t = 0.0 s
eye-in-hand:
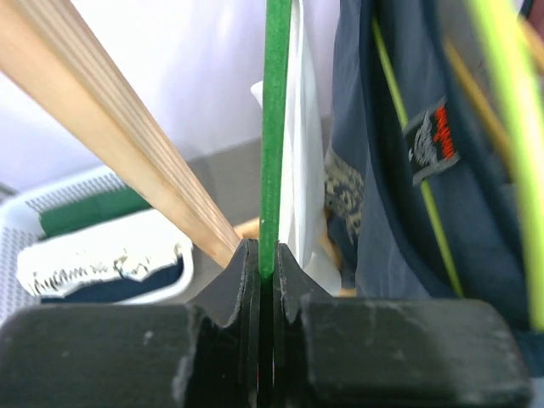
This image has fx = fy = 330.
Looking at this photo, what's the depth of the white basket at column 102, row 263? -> 52 cm
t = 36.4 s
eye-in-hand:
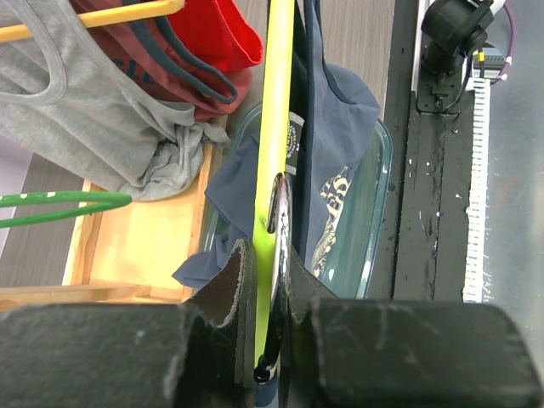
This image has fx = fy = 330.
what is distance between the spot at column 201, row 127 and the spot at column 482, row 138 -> 47 cm
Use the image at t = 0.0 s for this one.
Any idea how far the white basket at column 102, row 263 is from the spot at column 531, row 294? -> 54 cm
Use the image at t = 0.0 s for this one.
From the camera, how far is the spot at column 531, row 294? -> 12 cm
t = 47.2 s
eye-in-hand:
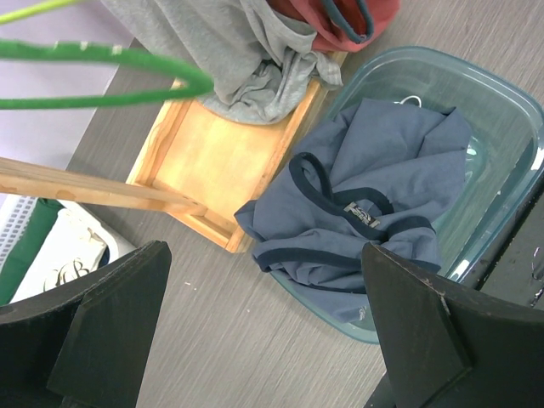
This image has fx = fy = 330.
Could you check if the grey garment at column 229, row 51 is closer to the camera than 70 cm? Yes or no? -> Yes
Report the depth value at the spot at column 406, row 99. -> 48 cm
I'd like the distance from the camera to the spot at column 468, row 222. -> 46 cm
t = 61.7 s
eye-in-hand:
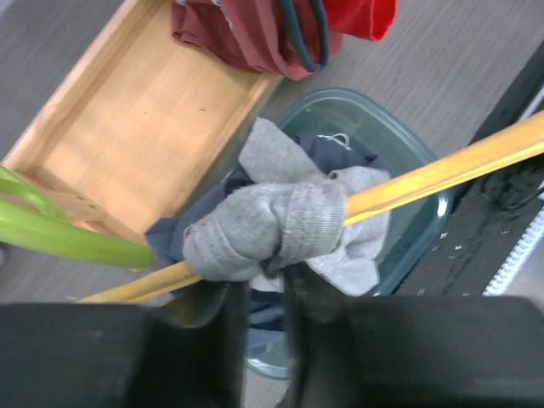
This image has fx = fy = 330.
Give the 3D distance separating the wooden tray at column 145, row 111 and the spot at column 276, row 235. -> 48 cm
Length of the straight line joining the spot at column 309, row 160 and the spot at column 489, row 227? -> 31 cm
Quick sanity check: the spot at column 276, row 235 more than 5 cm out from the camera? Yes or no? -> Yes
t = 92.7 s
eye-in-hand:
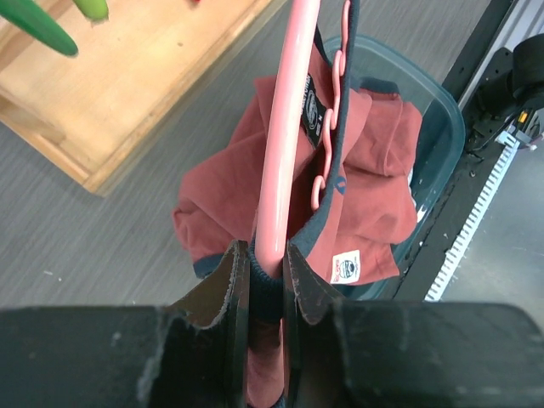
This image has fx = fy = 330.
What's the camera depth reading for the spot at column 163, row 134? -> 48 cm
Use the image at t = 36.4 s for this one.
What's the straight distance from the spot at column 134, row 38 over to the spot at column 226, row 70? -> 21 cm
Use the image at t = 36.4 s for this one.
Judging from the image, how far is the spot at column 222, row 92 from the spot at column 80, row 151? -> 22 cm
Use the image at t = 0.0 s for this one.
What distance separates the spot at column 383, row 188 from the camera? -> 26 cm
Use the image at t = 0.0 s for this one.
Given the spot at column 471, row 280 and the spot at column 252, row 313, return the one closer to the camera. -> The spot at column 252, row 313
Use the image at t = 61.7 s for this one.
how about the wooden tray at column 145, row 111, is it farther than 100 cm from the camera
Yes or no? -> No
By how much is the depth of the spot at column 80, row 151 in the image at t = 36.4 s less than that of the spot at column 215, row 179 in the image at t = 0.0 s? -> 21 cm
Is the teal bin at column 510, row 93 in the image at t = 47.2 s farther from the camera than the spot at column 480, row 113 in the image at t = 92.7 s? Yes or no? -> No
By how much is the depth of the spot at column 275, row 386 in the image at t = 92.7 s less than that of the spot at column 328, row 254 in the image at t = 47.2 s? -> 26 cm
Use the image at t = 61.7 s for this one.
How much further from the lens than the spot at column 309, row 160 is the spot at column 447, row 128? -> 10 cm
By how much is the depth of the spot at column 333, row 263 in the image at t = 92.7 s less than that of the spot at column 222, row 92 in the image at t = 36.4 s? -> 8 cm
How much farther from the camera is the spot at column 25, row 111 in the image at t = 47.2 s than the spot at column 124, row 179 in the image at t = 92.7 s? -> 10 cm
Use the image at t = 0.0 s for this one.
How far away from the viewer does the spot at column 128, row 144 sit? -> 14 cm
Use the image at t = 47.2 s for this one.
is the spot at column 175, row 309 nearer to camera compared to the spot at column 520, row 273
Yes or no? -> No
